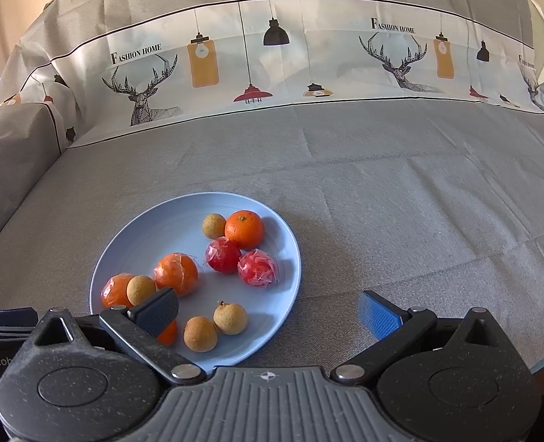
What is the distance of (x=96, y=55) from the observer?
0.475m

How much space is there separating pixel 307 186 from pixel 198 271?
6.49 inches

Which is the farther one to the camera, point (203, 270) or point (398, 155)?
point (398, 155)

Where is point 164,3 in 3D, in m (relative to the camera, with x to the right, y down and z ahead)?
(-0.238, -0.489, 0.448)

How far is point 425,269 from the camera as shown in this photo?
0.779 feet

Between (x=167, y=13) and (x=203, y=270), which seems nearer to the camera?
(x=203, y=270)

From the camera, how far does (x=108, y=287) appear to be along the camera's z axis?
210 mm

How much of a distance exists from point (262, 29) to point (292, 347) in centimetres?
60.4

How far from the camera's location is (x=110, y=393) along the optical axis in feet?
0.142

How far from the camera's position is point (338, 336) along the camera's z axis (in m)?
0.205

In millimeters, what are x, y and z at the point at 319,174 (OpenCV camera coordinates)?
(61, -60, 353)

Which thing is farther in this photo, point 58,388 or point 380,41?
point 380,41

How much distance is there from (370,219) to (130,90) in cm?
59.5

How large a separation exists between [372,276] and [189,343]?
0.548ft

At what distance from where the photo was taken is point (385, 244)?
0.870ft

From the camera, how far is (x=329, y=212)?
0.305m

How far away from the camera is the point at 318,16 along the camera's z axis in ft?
1.643

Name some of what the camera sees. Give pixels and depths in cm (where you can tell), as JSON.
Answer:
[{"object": "bare mandarin", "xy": [244, 229], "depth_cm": 25.4}, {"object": "film-wrapped mandarin", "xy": [117, 290]}, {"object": "longan", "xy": [214, 226], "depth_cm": 27.0}, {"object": "deer-and-lamp printed cloth", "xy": [272, 62], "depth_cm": 54.9}]
